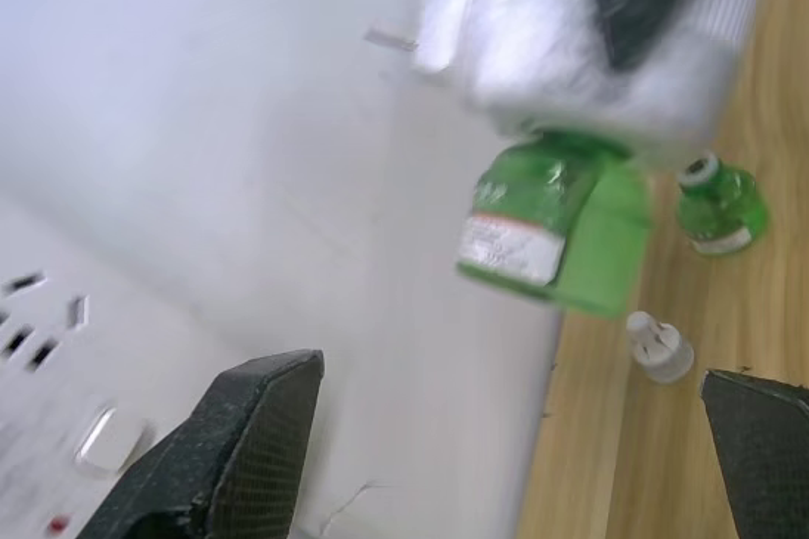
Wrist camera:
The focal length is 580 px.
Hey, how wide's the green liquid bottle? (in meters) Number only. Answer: 0.046
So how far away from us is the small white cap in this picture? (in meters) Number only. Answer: 0.318
